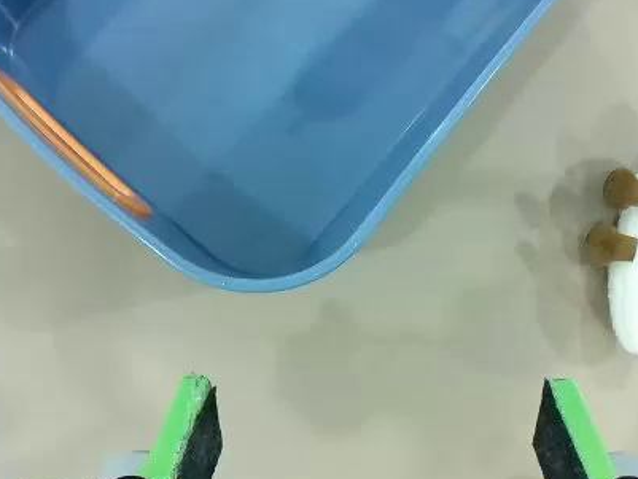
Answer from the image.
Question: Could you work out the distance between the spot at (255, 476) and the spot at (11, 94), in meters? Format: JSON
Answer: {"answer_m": 0.185}

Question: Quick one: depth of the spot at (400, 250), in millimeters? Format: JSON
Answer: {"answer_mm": 261}

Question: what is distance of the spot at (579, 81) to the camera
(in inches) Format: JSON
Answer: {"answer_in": 11.1}

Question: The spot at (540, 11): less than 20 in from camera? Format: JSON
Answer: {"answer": true}

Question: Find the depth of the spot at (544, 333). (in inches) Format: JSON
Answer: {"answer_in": 10.3}

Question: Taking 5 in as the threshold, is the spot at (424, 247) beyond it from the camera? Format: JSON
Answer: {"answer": true}

